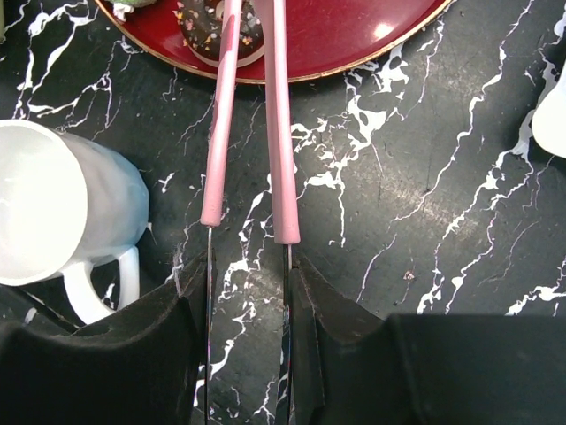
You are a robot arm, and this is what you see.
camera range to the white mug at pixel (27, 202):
0.196 m
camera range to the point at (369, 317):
0.083 m
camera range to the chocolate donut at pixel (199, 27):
0.241 m
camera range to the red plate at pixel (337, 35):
0.263 m
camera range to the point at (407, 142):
0.263 m
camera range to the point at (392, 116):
0.264 m
